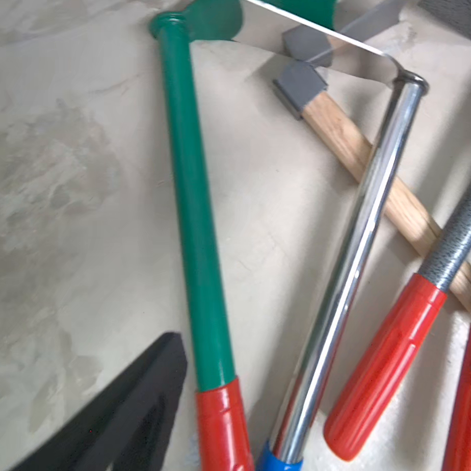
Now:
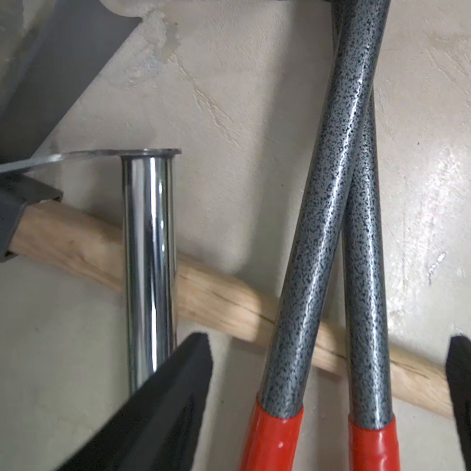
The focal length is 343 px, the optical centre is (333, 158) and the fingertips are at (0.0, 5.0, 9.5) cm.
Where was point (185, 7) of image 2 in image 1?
[424, 26]
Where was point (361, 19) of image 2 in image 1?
out of view
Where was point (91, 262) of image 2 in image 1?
[345, 136]
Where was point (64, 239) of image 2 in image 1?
[335, 116]
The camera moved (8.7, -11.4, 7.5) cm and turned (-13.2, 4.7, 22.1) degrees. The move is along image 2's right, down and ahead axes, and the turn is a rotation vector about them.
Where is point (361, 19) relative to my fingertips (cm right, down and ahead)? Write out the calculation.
Match in image 1: out of view, so can't triangulate
Depth ≈ 17.1 cm
Right of the camera ≈ 1.4 cm
Down from the camera ≈ -6.5 cm
From the fingertips = (right, down, depth) − fingertips = (1.4, -6.5, 17.1) − (0.0, 5.0, 9.5) = (1.4, -11.5, 7.6) cm
Is that point where the fingertips would close? no
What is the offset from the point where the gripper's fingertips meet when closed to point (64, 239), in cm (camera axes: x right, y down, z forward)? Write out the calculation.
Match in image 1: (335, 116)
Lens distortion: small
Without the rotation = (335, 116) rotated by (13.2, -4.7, -22.1) degrees = (274, 42)
Shift in x = 274 − 64 = 210 px
Pixels from centre = 274 − 333 = -59 px
Depth = (focal length × move right − pixels from centre × move ahead) ÷ shift = (343 × 8.7 − (-59) × 7.5) ÷ 210 = (2984.1 − (-442.5)) ÷ 210 = 3426.6 ÷ 210 = 16.3 cm
Right of the camera ≈ -12.8 cm
Down from the camera ≈ 3.6 cm
From the fingertips = (right, down, depth) − fingertips = (-12.8, 3.6, 16.3) − (0.0, 5.0, 9.5) = (-12.8, -1.4, 6.8) cm
Is that point where the fingertips would close? no
